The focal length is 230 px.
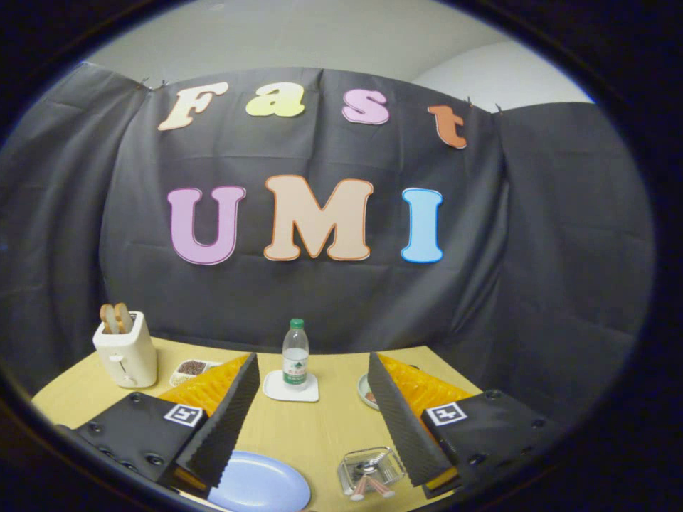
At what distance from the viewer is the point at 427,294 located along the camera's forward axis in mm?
813

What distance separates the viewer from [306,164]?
0.749 metres

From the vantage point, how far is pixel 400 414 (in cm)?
7.3

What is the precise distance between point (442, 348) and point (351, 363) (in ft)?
1.441

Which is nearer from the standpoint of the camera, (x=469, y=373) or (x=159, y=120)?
(x=159, y=120)

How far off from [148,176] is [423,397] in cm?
103.1

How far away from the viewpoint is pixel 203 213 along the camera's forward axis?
2.238 ft

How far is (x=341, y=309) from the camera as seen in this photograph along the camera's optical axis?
0.779 metres

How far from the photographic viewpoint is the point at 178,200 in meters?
0.659

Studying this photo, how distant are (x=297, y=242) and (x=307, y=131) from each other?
48.0 cm

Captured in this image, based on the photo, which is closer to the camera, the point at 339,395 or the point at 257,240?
the point at 339,395

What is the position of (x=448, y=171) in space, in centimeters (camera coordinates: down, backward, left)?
(-40.7, -84.4, -45.3)

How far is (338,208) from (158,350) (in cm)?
80.2

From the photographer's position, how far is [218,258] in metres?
0.695

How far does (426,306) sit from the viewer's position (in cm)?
80.5

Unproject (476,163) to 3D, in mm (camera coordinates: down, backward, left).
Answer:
(-486, -856, -623)

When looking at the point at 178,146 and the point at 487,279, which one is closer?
the point at 178,146
